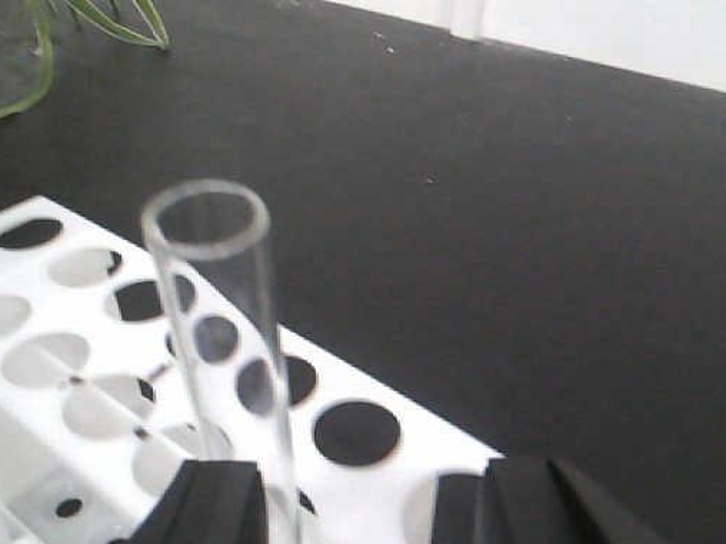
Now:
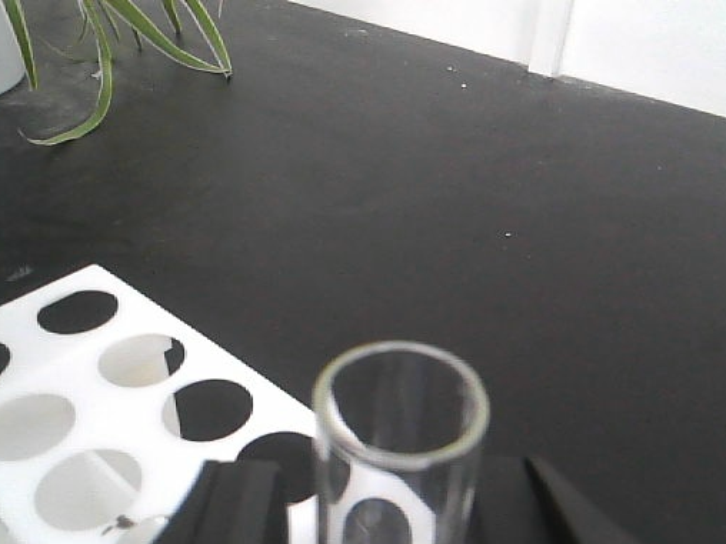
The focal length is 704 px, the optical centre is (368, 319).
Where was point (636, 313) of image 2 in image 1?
[539, 241]
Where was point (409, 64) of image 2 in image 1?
[340, 33]
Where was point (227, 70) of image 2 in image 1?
[165, 43]
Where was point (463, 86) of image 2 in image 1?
[390, 50]
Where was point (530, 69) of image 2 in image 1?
[453, 33]
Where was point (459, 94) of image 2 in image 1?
[386, 58]
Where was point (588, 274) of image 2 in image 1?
[499, 211]
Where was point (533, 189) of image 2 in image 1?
[453, 140]
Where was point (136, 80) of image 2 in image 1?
[76, 56]
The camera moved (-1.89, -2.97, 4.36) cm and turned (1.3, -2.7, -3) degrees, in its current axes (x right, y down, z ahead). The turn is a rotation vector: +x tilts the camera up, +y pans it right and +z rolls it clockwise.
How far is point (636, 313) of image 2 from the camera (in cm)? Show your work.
Match in image 1: (539, 241)
Lens distortion: small
Corrected for the turn = (539, 241) rotated by (-1.3, 2.7, 3) degrees = (578, 266)
Disparity in x = 578 − 636 = -58 px
Pixels from centre = 578 − 368 = 210 px
Depth = (focal length × move right − pixels from centre × move ahead) ÷ disparity = (704 × (-1.89) − 210 × 4.36) ÷ (-58) = (-1330.56 − 915.6) ÷ (-58) = -2246.16 ÷ (-58) = 38.7 cm
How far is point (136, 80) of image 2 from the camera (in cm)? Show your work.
Match in image 1: (76, 56)
Lens distortion: small
Corrected for the turn = (76, 56) rotated by (-1.3, 2.7, 3) degrees = (130, 65)
Disparity in y = 65 − 80 = -15 px
Pixels from centre = 65 − 319 = -254 px
Depth = (focal length × move down − pixels from centre × move ahead) ÷ disparity = (704 × (-2.97) − (-254) × 4.36) ÷ (-15) = (-2090.88 − (-1107.44)) ÷ (-15) = -983.44 ÷ (-15) = 65.6 cm
